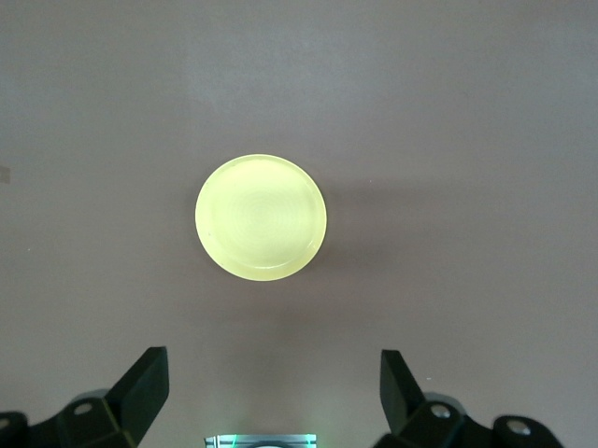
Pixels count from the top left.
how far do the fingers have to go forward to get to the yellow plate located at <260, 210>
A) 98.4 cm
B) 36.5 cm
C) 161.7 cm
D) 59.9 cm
B
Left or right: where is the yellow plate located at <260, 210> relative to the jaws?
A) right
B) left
B
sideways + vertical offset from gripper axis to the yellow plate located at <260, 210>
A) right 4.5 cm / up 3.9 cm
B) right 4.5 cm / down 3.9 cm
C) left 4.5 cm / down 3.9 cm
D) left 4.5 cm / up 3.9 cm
D
